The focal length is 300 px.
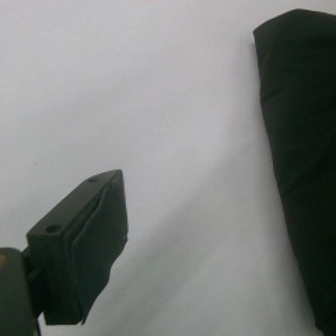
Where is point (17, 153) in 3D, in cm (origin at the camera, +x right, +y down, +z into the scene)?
(-7.5, -0.7, 16.4)

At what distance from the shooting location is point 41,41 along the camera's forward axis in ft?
0.676

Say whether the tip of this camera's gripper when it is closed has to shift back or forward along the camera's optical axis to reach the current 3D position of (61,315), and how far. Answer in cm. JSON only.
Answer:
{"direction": "back", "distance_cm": 4.1}

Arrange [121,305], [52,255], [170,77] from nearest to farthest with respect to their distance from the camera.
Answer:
[52,255]
[121,305]
[170,77]

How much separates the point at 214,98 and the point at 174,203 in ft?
0.257

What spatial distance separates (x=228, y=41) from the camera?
224 millimetres

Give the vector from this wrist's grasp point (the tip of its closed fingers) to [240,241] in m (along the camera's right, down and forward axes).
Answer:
(0.011, 0.029, 0.037)

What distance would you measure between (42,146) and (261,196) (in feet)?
0.387

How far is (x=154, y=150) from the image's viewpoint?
171 millimetres

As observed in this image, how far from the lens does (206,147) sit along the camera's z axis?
174mm

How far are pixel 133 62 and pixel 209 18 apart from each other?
0.079 meters

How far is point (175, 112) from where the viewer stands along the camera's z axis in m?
0.186

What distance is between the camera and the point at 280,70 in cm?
16.7

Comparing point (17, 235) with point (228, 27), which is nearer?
point (17, 235)

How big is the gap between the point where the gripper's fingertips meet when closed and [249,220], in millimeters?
50

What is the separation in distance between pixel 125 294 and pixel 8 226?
0.061 m

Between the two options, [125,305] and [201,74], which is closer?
[125,305]

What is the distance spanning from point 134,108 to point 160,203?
0.206 ft

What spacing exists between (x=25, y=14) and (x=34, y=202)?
0.139 metres

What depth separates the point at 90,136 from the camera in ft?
0.565

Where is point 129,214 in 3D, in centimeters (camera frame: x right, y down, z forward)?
(-1.8, 2.3, 15.2)

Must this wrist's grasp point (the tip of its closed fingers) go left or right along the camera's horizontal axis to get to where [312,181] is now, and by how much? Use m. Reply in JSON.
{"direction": "right", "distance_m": 0.041}

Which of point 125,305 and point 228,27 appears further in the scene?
point 228,27

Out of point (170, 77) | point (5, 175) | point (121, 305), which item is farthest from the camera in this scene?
point (170, 77)

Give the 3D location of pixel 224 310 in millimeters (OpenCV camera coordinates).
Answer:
(25, 63, 132)

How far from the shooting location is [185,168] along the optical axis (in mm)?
166

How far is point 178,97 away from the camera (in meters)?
0.192
